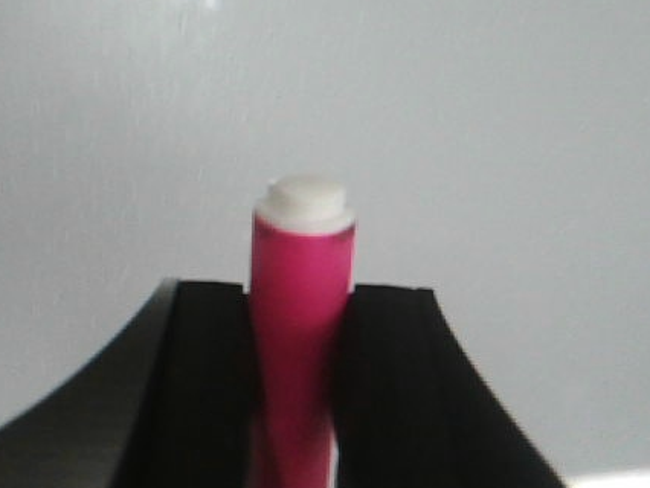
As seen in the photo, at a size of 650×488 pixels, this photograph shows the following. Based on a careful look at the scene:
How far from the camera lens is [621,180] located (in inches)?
9.39

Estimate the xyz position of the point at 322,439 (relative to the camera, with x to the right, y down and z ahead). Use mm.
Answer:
(0, 29, 117)

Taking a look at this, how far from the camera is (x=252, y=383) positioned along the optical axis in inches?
3.72

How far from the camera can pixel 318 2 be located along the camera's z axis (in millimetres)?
232

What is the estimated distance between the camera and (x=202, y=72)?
230 mm

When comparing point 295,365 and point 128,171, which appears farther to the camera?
point 128,171

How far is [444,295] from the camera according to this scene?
23.6 centimetres

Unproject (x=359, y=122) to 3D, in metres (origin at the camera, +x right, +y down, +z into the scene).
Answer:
(0.011, -0.038, 0.234)

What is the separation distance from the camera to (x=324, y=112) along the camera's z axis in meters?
0.23

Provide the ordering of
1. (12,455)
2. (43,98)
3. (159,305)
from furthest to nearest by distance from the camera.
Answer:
(43,98) → (159,305) → (12,455)

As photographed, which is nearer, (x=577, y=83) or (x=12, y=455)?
(x=12, y=455)

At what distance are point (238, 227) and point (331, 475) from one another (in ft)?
0.25

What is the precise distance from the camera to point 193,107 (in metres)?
0.23

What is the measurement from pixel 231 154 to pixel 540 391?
0.12 metres

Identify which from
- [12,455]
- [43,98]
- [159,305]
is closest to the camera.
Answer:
[12,455]

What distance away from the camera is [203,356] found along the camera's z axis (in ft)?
0.32

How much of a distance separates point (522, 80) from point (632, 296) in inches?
2.95

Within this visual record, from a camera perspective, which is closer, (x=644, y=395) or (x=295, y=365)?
(x=295, y=365)

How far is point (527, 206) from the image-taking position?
0.24 m

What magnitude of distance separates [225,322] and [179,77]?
142mm

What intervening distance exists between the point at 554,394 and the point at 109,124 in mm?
160

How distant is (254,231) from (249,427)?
2.8 cm

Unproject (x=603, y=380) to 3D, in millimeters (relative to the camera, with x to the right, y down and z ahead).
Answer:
(85, 41, 238)
